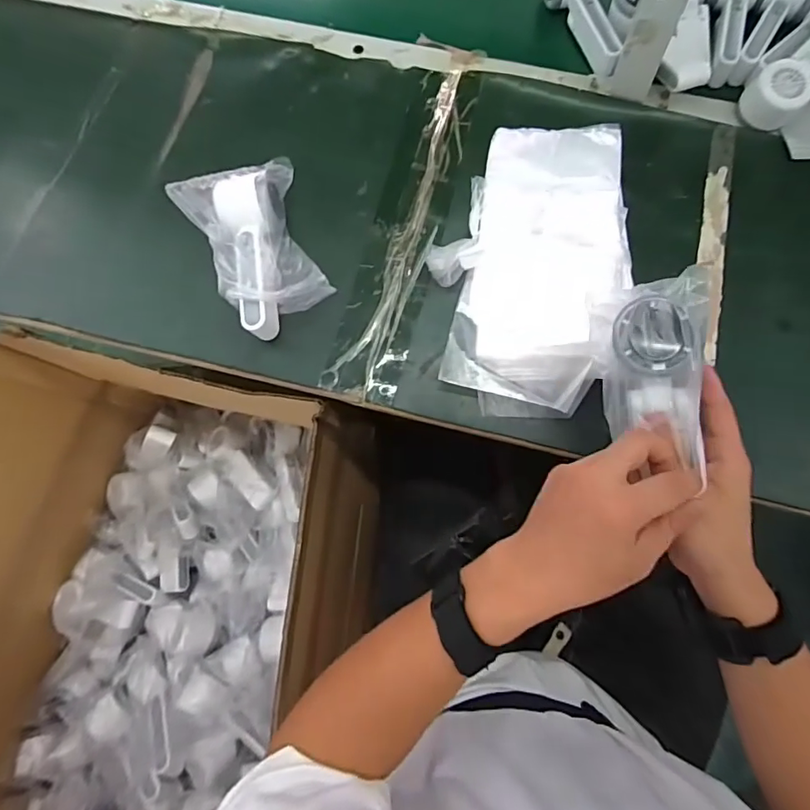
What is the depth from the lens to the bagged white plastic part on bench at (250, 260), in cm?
49.6
